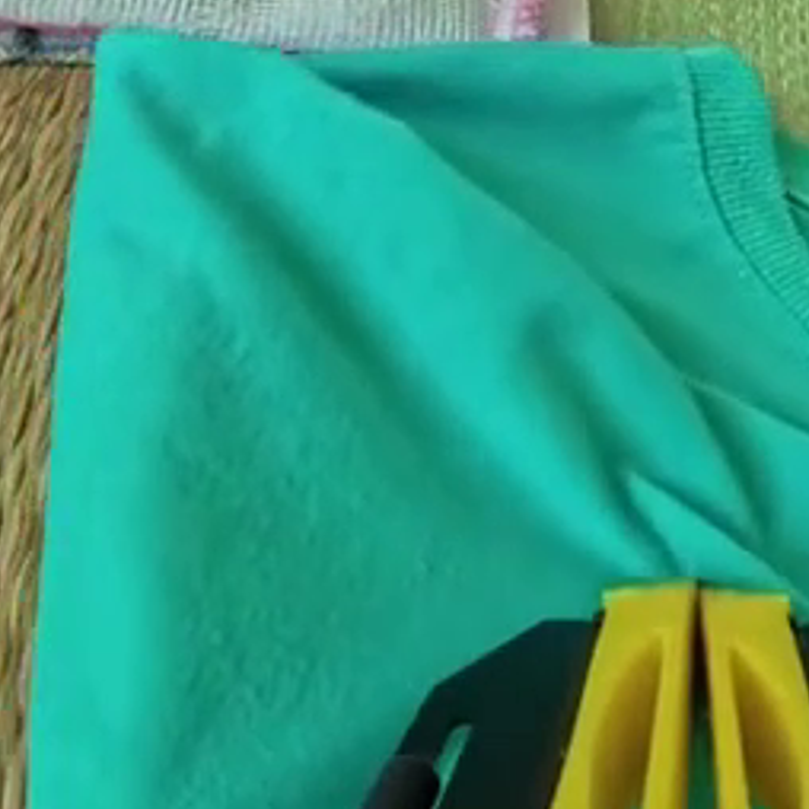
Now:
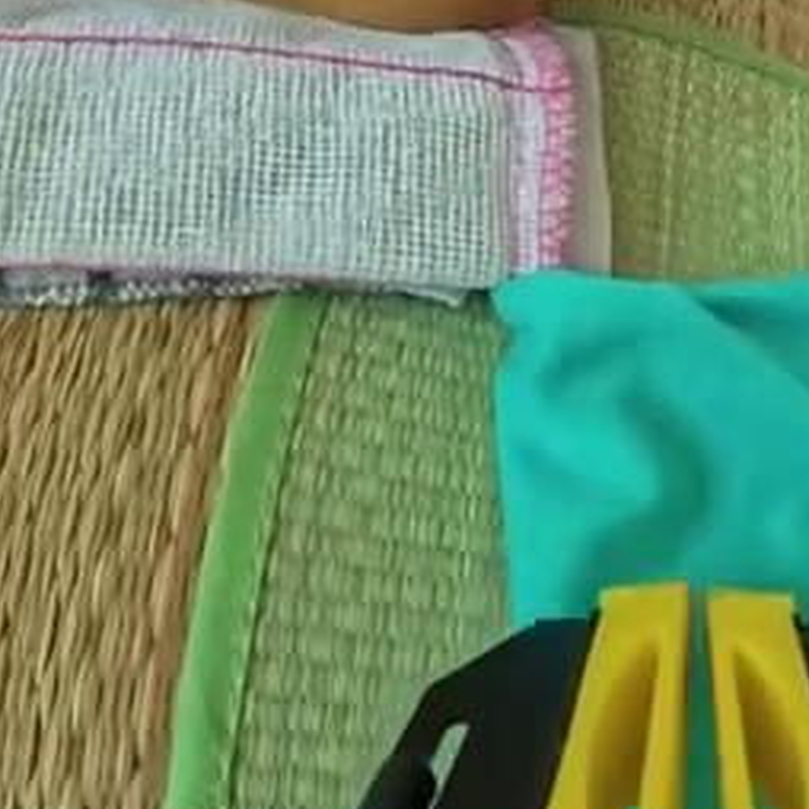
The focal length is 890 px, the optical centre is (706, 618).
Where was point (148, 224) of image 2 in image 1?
[171, 0]
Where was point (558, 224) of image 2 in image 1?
[544, 22]
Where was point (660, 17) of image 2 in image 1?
out of view
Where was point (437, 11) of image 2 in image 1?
out of view
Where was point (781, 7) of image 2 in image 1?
out of view
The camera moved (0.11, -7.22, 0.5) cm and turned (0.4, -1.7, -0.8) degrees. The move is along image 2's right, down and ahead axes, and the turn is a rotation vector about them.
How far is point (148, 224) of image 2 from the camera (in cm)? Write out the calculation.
Same point in image 1: (171, 0)
Lens distortion: too large to triangulate
Depth by eye ≈ 18.1 cm
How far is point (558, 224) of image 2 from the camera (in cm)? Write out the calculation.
Same point in image 1: (544, 22)
Lens distortion: too large to triangulate
Depth by eye ≈ 23.4 cm
